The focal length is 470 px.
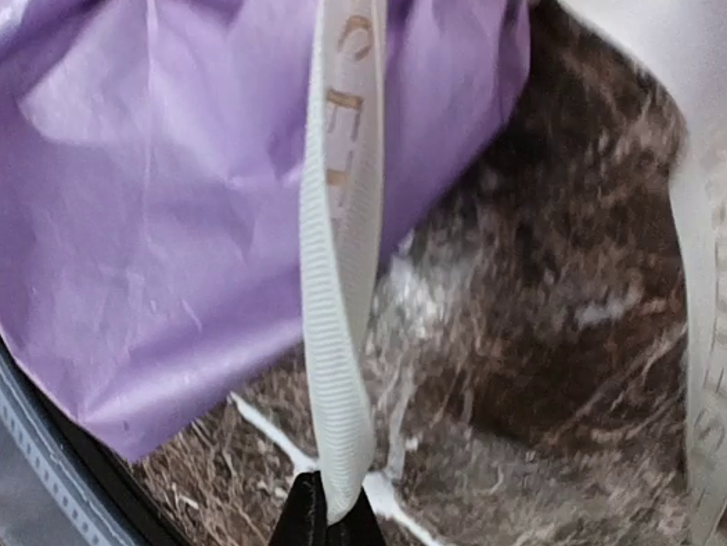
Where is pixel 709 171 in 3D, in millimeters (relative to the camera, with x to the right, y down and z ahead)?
(70, -19, 76)

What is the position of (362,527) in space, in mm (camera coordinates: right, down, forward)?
(0, 41, 69)

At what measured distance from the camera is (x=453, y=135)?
82 mm

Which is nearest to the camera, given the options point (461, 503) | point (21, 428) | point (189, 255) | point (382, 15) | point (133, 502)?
point (382, 15)

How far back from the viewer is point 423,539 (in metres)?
0.129

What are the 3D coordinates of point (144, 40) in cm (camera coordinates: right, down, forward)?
(-4.3, -4.6, 7.9)

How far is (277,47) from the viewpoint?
0.074 m

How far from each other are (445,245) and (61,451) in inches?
9.90

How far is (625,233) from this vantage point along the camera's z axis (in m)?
0.089

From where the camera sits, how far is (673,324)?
0.088 meters

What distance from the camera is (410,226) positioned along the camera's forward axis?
0.088 metres

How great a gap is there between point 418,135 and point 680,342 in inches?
2.85

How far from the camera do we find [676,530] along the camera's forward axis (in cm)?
9.5

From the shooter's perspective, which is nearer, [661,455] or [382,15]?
[382,15]

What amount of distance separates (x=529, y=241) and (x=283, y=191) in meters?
0.053

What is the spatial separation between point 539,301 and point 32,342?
0.123 m

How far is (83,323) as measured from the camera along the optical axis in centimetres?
9.9

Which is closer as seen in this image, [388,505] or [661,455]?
[661,455]

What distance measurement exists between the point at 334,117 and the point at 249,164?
23 mm

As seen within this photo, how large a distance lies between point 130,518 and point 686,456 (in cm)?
24.7

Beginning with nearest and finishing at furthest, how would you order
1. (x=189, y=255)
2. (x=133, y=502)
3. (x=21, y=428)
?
(x=189, y=255) < (x=133, y=502) < (x=21, y=428)

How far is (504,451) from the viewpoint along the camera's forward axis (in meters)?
0.112
